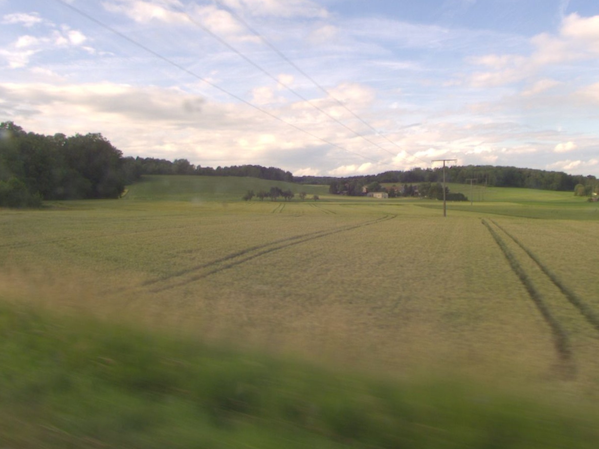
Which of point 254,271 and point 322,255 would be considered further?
point 322,255

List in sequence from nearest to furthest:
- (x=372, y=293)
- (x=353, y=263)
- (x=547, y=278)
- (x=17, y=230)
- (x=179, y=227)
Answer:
(x=372, y=293) → (x=547, y=278) → (x=353, y=263) → (x=17, y=230) → (x=179, y=227)

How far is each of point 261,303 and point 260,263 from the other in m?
11.7

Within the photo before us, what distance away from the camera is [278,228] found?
6714cm

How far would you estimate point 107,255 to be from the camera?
38.8m

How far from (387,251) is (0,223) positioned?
52.8 metres

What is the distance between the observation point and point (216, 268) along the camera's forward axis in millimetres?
34239

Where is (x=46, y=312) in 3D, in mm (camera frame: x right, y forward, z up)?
(-3161, 6413, -1055)

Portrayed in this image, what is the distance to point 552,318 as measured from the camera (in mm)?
22988

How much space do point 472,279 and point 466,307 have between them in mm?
7090

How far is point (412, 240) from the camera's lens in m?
51.3

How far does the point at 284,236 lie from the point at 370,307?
100.0ft

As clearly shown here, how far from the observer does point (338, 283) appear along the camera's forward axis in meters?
29.2

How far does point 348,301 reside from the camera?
24.6 meters

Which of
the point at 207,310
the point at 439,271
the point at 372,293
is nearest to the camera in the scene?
the point at 207,310

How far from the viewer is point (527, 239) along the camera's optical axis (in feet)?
180

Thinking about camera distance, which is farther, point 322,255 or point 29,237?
point 29,237

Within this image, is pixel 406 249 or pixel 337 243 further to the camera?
pixel 337 243

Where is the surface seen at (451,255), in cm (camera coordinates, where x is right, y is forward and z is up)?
(1209, 3952, -235)

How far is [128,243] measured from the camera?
4664cm

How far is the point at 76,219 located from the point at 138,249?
133ft

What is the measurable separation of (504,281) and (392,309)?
931 cm

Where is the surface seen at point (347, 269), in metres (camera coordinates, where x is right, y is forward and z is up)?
(3.19, 33.20, -2.84)
